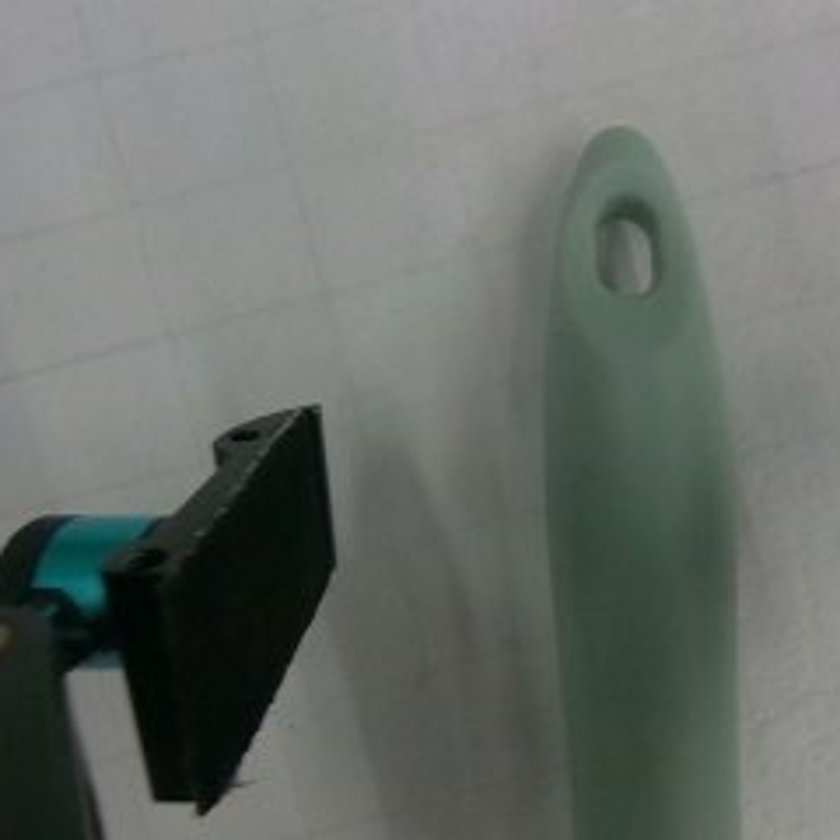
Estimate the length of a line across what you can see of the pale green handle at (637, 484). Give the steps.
Actual size ≈ 2.6 cm
Endpoints: (549, 487), (731, 481)
Apparent size = sqrt((731 - 549)^2 + (487 - 481)^2) = 182 px
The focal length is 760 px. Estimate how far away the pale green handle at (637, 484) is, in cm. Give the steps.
Depth = focal length * actual size / apparent size = 760 * 2.6 / 182 = 10.9 cm
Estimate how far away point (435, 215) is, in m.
0.111
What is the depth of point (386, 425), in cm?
11.3
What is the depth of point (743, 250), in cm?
11.3
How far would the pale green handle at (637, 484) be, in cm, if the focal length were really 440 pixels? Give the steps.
Depth = focal length * actual size / apparent size = 440 * 2.6 / 182 = 6.3 cm
